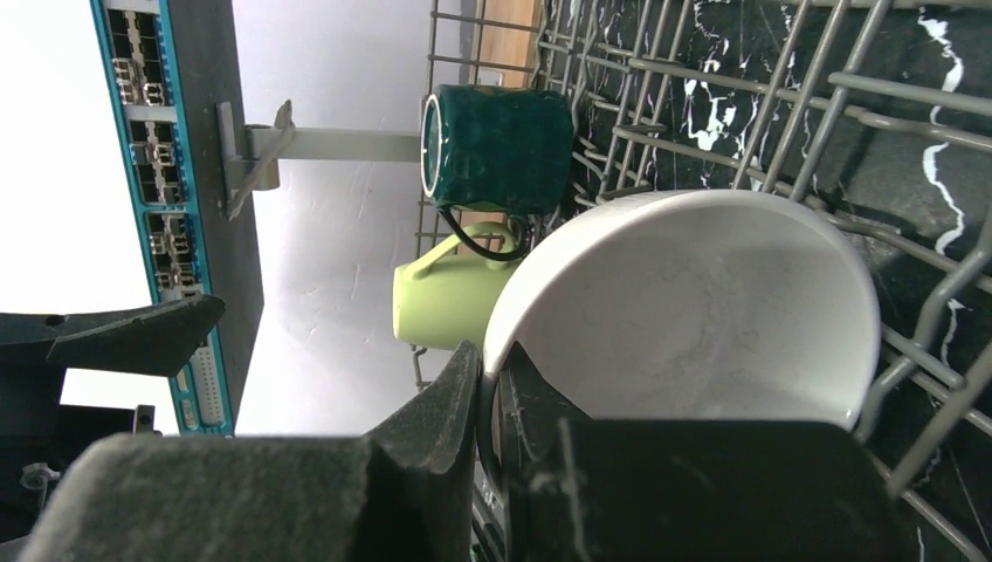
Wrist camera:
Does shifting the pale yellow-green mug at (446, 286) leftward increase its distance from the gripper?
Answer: yes
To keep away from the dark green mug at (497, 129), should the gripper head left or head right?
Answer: left
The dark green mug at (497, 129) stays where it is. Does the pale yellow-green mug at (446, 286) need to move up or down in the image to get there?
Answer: up
